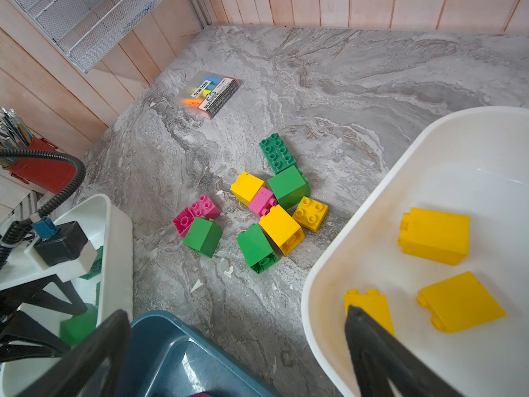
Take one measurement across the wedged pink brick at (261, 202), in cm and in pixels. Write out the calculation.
True size ≈ 3.4 cm
Edges: (251, 211), (273, 192)
Size in pixels = √((273 - 251)² + (211 - 192)²) = 29 px
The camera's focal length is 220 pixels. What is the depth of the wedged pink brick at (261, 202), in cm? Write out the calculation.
Distance from the camera = focal length × true size / size in pixels = 220 × 3.4 / 29 = 25.8 cm
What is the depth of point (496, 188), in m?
0.206
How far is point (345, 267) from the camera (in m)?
0.212
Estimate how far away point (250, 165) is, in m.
0.353
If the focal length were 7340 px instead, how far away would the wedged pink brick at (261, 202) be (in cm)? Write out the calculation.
Distance from the camera = focal length × true size / size in pixels = 7340 × 3.4 / 29 = 860.6 cm
